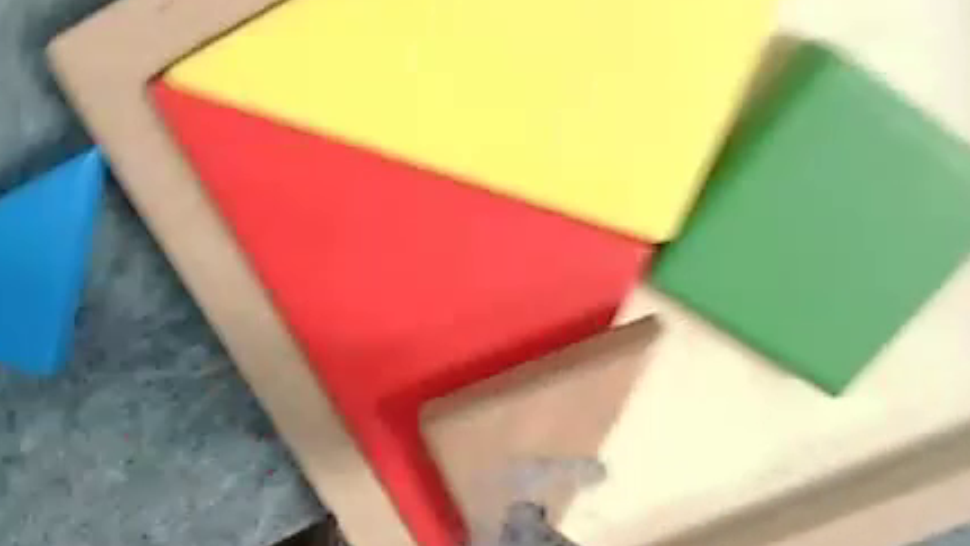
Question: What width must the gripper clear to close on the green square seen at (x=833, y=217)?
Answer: approximately 1.3 in

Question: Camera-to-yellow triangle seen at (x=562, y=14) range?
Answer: approximately 4.8 in

